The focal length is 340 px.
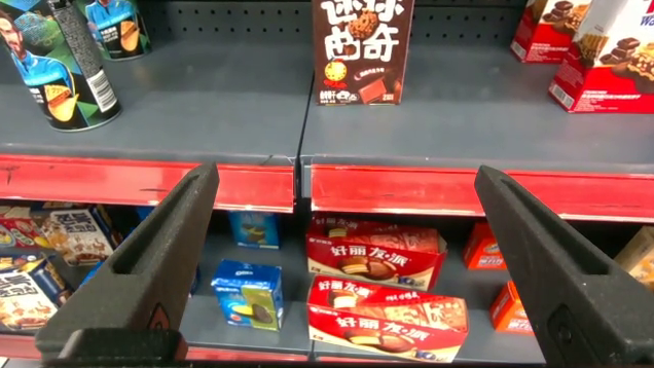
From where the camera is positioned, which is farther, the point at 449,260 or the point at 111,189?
the point at 449,260

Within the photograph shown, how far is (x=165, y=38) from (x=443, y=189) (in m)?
0.449

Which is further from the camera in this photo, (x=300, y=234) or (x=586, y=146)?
(x=300, y=234)

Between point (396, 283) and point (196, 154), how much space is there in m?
0.462

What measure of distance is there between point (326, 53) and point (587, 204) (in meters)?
0.256

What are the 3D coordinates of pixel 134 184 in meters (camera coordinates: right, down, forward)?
(-0.165, 0.000, 0.286)

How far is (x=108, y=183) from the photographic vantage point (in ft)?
0.941

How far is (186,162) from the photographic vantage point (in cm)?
28.0

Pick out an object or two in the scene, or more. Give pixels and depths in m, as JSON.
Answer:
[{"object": "chip can", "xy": [60, 72], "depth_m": 0.280}, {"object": "cookie box", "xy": [363, 49], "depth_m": 0.302}]

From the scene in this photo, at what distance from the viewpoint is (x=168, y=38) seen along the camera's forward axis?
48.4 centimetres

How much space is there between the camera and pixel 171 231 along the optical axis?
0.086m

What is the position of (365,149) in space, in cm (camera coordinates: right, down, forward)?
(3.2, -2.9, 28.0)

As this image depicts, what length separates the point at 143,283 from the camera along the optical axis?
0.071 m

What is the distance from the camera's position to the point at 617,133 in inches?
12.01

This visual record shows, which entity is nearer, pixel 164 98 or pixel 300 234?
pixel 164 98

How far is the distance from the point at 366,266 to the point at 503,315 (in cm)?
23.5

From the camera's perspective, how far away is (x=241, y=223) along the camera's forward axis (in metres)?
0.662

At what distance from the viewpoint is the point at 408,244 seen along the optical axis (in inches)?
22.58
